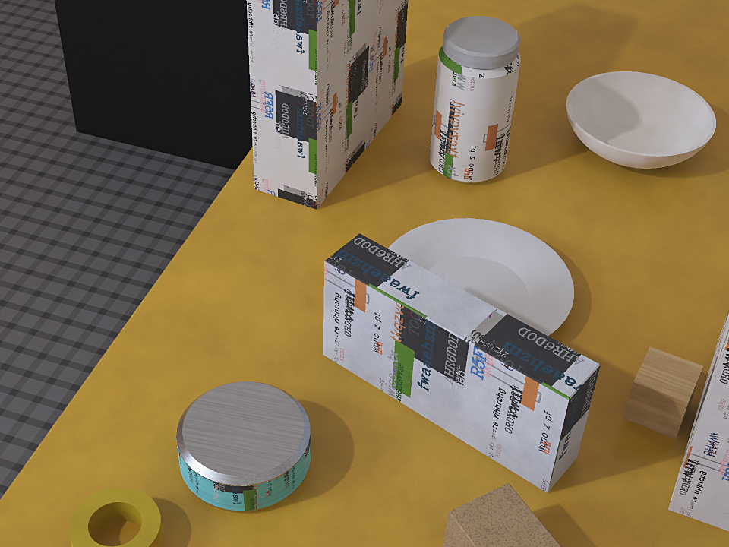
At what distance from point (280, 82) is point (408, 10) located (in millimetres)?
358

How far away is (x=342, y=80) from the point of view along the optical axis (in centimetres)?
89.9

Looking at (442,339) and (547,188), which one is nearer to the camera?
(442,339)

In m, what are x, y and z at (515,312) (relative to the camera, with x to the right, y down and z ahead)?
(0.113, 0.029, 0.850)

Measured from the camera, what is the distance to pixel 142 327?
832mm

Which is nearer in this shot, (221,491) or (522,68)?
(221,491)

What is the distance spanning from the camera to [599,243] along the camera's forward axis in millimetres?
918

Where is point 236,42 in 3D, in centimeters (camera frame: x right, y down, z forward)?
(-23.1, -41.7, 204.6)

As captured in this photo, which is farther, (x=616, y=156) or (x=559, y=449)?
(x=616, y=156)

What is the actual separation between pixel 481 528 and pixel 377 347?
155 millimetres

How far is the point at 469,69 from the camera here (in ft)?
2.936

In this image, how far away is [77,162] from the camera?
2.256 meters

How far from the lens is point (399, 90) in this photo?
1.038 meters

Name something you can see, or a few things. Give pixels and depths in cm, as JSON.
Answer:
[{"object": "can", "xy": [244, 446], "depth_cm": 70.9}, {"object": "box", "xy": [457, 360], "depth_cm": 72.0}]

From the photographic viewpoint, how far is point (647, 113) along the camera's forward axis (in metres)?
1.043

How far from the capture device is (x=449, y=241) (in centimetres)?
89.8

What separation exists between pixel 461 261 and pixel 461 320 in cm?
17.8

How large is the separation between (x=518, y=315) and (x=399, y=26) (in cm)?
29.2
